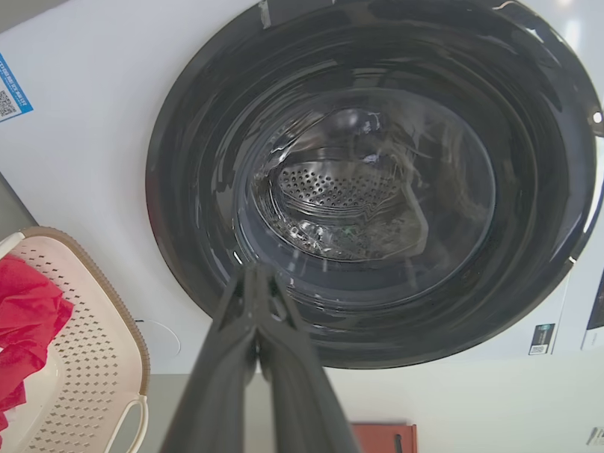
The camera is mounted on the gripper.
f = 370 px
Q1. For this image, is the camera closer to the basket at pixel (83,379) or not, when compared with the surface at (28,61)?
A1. No.

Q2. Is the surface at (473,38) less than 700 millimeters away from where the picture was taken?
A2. Yes.

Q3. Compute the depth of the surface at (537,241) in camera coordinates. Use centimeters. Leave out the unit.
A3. 45.7

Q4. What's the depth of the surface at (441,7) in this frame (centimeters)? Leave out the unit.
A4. 31.3

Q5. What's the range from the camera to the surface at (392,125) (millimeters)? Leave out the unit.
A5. 426

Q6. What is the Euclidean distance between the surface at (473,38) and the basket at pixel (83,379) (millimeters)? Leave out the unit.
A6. 651

